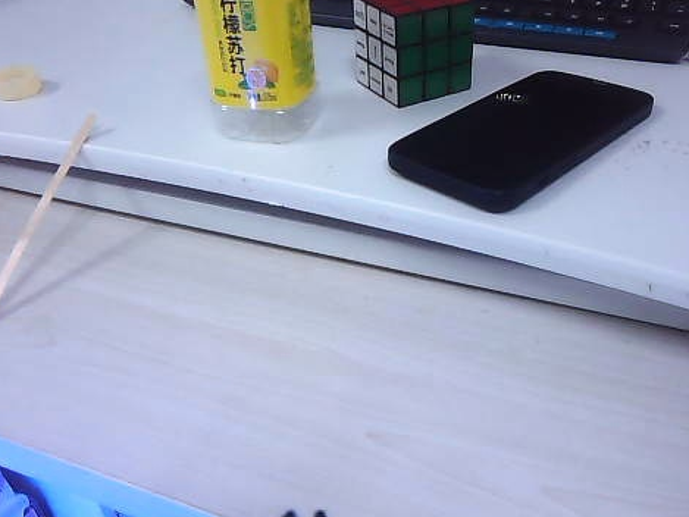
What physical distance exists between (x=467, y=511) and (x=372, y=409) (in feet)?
0.211

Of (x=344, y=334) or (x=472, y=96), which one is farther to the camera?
(x=472, y=96)

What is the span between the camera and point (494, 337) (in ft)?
1.093

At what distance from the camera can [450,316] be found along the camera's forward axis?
1.142 feet

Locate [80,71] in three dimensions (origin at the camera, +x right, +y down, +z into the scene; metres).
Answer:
(-0.199, -0.141, 0.515)

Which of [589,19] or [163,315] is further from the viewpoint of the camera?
[589,19]

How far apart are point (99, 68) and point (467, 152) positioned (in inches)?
12.42

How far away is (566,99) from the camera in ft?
1.309

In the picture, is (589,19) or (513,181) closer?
(513,181)

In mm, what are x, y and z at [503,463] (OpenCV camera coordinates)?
(65, 84, 273)

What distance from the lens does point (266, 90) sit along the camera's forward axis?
37.8cm

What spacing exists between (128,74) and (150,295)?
0.208 m

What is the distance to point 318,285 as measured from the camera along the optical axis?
377 millimetres

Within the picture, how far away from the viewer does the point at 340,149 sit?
0.388 m

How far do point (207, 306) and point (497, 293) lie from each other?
158mm

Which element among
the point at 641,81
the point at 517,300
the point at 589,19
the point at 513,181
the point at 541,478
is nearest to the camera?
the point at 541,478

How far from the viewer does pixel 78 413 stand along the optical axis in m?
0.313

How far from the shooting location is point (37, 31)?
601mm

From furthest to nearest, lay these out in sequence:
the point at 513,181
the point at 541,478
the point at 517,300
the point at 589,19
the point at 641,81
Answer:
1. the point at 589,19
2. the point at 641,81
3. the point at 517,300
4. the point at 513,181
5. the point at 541,478

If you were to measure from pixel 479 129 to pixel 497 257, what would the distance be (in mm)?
91

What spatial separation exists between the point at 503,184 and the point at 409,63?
0.435 feet

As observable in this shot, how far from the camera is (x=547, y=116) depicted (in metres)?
0.379

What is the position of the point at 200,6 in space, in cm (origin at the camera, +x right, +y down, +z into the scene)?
(-7.7, -13.5, 36.1)
